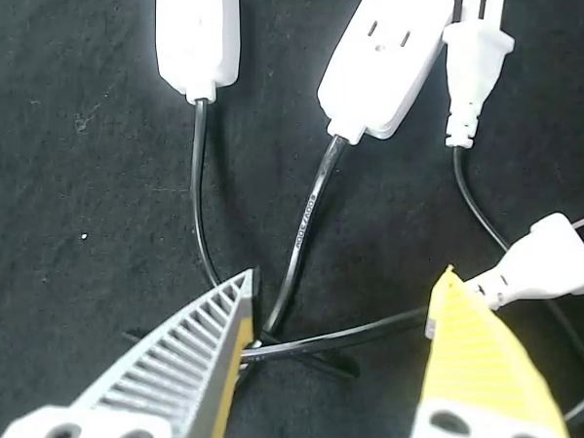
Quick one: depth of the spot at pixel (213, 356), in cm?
Approximately 9.3 cm
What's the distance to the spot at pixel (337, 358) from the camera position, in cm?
Approximately 15.2 cm
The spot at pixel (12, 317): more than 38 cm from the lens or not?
No
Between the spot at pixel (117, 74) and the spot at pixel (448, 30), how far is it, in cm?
Approximately 13.7 cm
